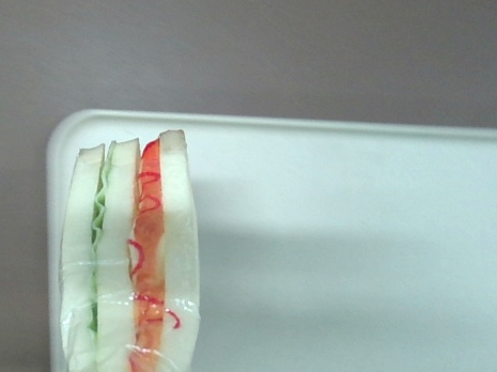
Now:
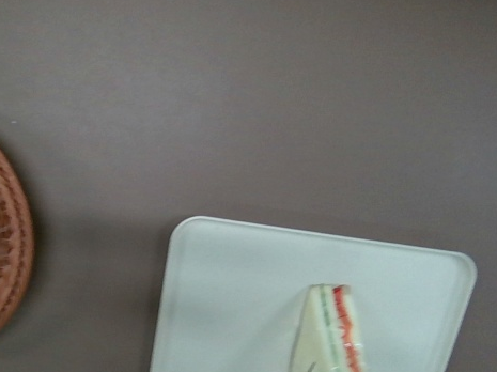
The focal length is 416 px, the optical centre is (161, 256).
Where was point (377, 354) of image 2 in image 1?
[428, 331]
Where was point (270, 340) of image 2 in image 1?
[244, 318]
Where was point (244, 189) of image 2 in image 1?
[167, 63]
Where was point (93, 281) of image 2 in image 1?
out of view
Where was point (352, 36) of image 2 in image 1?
out of view
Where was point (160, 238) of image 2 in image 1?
[42, 162]
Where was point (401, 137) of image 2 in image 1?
out of view
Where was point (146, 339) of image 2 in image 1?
[46, 328]
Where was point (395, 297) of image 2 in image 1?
[453, 232]
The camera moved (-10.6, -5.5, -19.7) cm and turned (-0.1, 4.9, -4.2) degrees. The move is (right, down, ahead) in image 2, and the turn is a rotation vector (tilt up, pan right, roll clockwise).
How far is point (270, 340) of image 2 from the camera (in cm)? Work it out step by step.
Match in image 1: (244, 318)
Lens distortion: small
With the camera's turn undone = (244, 318) rotated by (0.1, -4.9, 4.2) degrees = (203, 321)
Shift in x = 203 − 270 = -67 px
Pixels from centre = 203 − 161 = 42 px
Depth = (focal length × move right − pixels from centre × move ahead) ÷ shift = (416 × (-10.6) − 42 × (-19.7)) ÷ (-67) = (-4409.6 − (-827.4)) ÷ (-67) = -3582.2 ÷ (-67) = 53.5 cm
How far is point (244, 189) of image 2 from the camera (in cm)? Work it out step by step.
Match in image 1: (167, 63)
Lens distortion: small
With the camera's turn undone = (167, 63) rotated by (0.1, -4.9, 4.2) degrees = (146, 62)
Shift in y = 62 − 189 = -127 px
Pixels from centre = 62 − 256 = -194 px
Depth = (focal length × move down − pixels from centre × move ahead) ÷ shift = (416 × (-5.5) − (-194) × (-19.7)) ÷ (-127) = (-2288 − 3821.8) ÷ (-127) = -6109.8 ÷ (-127) = 48.1 cm
